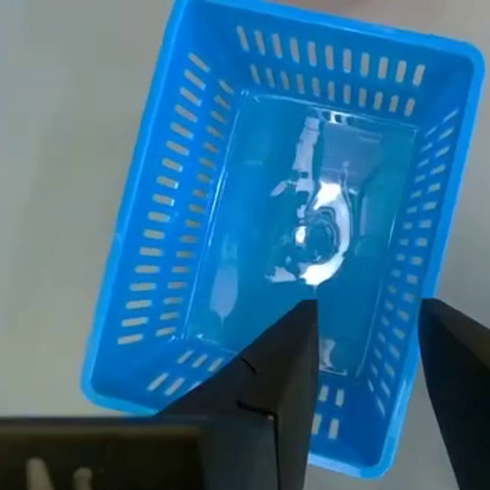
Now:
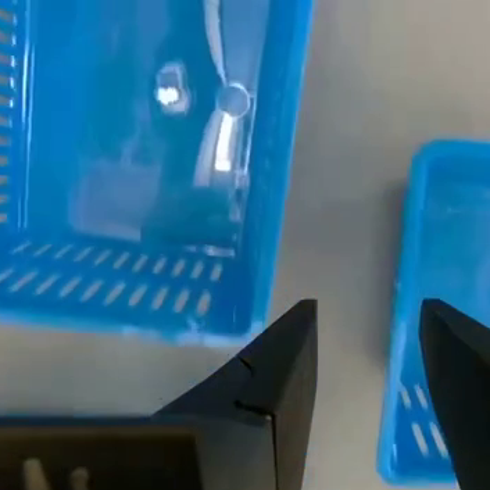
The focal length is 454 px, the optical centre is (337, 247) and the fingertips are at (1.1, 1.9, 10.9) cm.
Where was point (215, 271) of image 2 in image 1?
[339, 396]
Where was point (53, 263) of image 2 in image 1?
[204, 373]
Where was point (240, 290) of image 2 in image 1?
[365, 420]
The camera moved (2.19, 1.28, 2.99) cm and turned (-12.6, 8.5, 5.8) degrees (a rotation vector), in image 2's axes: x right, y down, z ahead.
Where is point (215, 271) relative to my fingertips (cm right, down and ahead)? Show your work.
Same point in image 1: (339, 396)
Lens distortion: small
Without the rotation = (339, 396) rotated by (12.6, -8.5, -5.8) degrees = (282, 294)
Parallax in x = 282 - 215 = 67 px
Pixels from centre = 282 - 337 = -55 px
Depth = (focal length × move right - pixels from centre × move ahead) / parallax = (454 × 2.19 - (-55) × 2.99) / 67 = (994.26 - (-164.45)) / 67 = 1158.71 / 67 = 17.3 cm
Right of the camera = (x - centre x) × depth / focal length = (215 - 337) × 17.3 / 454 = -4.6 cm
Down from the camera = (y - centre y) × depth / focal length = (271 - 247) × 17.3 / 454 = 0.9 cm
From the fingertips = (right, down, depth) - fingertips = (-4.6, 0.9, 17.3) - (1.1, 1.9, 10.9) = (-5.7, -1.0, 6.4) cm
Between the fingers? no
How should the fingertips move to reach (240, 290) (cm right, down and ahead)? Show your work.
Same point in image 1: (365, 420)
Lens distortion: small
Without the rotation = (365, 420) rotated by (12.6, -8.5, -5.8) degrees = (309, 313)
Parallax in x = 309 - 240 = 69 px
Pixels from centre = 309 - 337 = -28 px
Depth = (focal length × move right - pixels from centre × move ahead) / parallax = (454 × 2.19 - (-28) × 2.99) / 69 = (994.26 - (-83.72)) / 69 = 1077.98 / 69 = 15.6 cm
Right of the camera = (x - centre x) × depth / focal length = (240 - 337) × 15.6 / 454 = -3.3 cm
Down from the camera = (y - centre y) × depth / focal length = (290 - 247) × 15.6 / 454 = 1.5 cm
From the fingertips = (right, down, depth) - fingertips = (-3.3, 1.5, 15.6) - (1.1, 1.9, 10.9) = (-4.4, -0.4, 4.7) cm
Between the fingers? no
